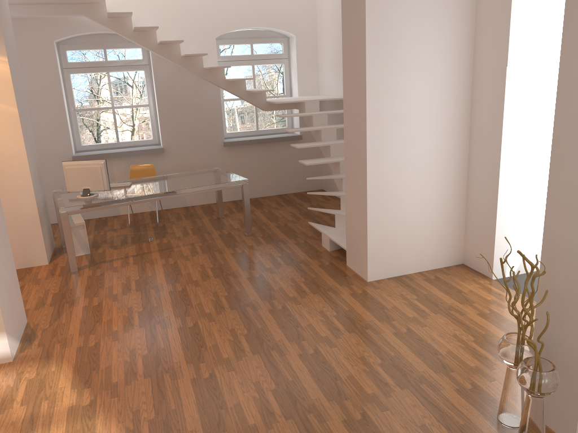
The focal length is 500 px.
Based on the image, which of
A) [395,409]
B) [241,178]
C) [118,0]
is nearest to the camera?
[395,409]

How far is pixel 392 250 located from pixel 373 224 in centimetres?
36

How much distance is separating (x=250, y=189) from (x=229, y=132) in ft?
3.36

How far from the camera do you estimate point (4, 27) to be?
5.32 m

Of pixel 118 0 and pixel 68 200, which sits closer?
pixel 68 200

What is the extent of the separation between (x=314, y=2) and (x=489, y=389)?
668 cm

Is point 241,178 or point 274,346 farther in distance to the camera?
point 241,178

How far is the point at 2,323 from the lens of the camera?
12.4 ft

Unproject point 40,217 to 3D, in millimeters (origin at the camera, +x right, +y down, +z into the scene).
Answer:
(-2904, 17, 5859)

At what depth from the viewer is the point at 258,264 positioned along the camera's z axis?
219 inches

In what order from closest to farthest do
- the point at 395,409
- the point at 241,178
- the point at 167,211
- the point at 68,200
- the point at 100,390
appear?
the point at 395,409 → the point at 100,390 → the point at 68,200 → the point at 241,178 → the point at 167,211

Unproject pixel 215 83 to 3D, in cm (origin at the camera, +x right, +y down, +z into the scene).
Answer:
(-105, -192, 722)

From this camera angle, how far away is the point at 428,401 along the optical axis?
3.16m

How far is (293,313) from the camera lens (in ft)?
14.4

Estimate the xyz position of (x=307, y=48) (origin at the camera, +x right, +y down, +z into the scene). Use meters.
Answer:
(0.30, -2.76, 8.19)

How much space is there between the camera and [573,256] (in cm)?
256

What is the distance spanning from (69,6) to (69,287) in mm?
3663

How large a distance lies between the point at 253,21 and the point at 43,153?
375 centimetres

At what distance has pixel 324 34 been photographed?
25.9 feet

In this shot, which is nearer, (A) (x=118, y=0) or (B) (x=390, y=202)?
(B) (x=390, y=202)

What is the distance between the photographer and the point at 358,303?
4.53 m

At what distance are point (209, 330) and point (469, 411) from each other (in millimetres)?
2122

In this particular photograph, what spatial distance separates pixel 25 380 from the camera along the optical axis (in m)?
3.62
